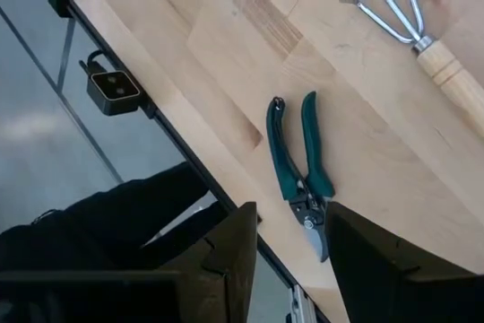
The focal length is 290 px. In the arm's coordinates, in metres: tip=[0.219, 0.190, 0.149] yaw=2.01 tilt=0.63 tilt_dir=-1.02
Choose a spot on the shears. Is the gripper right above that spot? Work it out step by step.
Shears: at (300, 183)
Spot straight below the gripper: (390, 124)
Offset right in the picture ~ -0.062 m
Offset up in the picture ~ -0.062 m
Picture right, in the arm's axes = (cos(yaw), sin(yaw)) = (cos(2.01), sin(2.01)) = (-0.425, 0.905)
Picture up, in the arm's axes = (-sin(yaw), cos(yaw)) = (-0.905, -0.425)
Move = offset right * picture right + offset up * picture up = -0.062 * (-0.425, 0.905) + (-0.062) * (-0.905, -0.425) = (0.082, -0.030) m
Goal = tip + move = (0.219, 0.190) + (0.082, -0.030) = (0.301, 0.160) m
Distance to move = sqrt(0.082**2 + (-0.030)**2) = 0.087 m
Lined up (within 0.02 m)? 0.087 >= 0.02, so no
